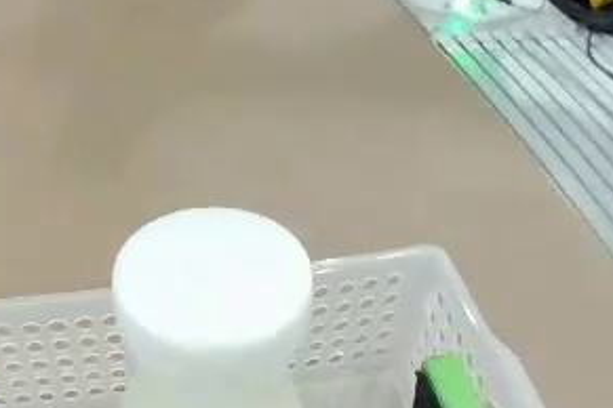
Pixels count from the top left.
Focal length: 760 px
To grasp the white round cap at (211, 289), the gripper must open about 4.6 cm.
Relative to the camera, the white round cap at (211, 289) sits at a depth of 17.4 cm.
